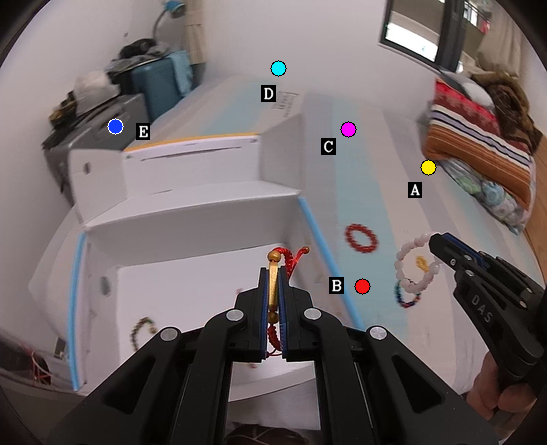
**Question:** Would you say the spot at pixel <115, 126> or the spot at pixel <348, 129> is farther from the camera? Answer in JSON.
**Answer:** {"estimate": "spot at pixel <348, 129>"}

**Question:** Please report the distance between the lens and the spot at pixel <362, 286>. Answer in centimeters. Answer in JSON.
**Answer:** {"estimate_cm": 35.0}

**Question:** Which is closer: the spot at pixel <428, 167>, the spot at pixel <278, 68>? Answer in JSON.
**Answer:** {"estimate": "spot at pixel <428, 167>"}

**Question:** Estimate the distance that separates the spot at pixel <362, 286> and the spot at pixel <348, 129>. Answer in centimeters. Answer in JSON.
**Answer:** {"estimate_cm": 69.5}

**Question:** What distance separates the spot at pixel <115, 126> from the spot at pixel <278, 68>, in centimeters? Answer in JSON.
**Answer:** {"estimate_cm": 89.1}

